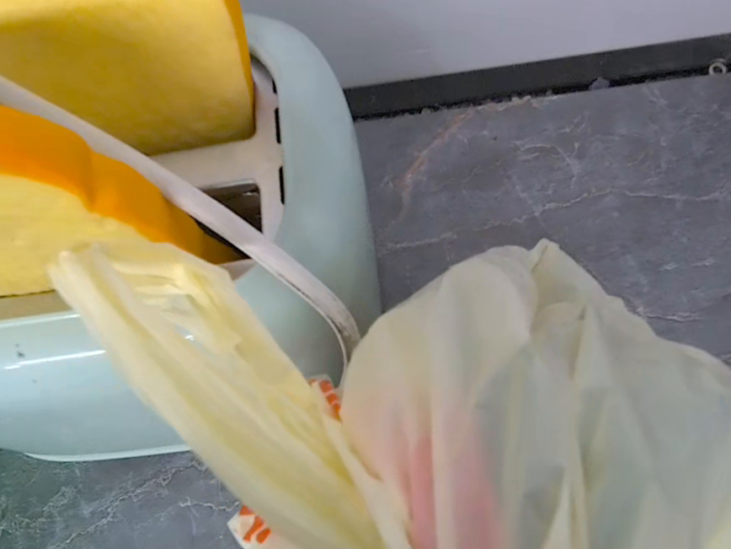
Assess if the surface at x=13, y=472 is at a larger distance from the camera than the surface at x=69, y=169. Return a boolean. true
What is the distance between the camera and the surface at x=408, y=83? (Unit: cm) 40.9 cm
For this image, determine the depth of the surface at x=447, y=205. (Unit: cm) 36.0 cm
